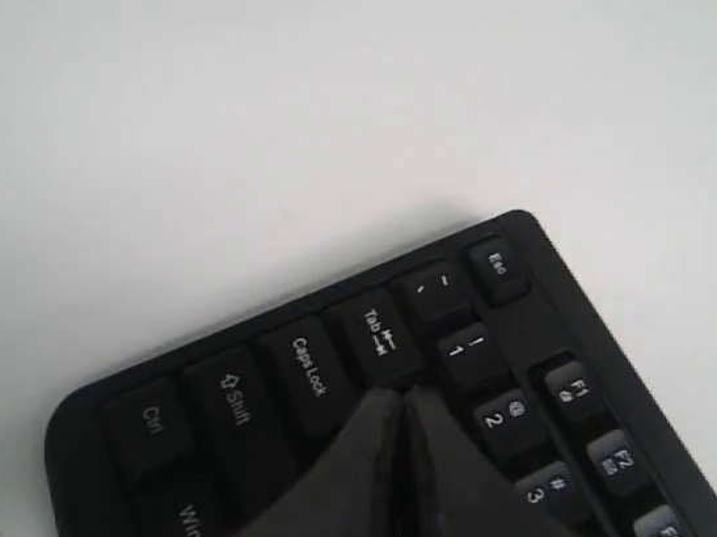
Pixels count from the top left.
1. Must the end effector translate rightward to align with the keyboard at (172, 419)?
no
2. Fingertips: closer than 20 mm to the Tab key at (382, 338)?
no
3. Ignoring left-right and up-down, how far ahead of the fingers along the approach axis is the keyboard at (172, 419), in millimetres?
Approx. 31 mm.
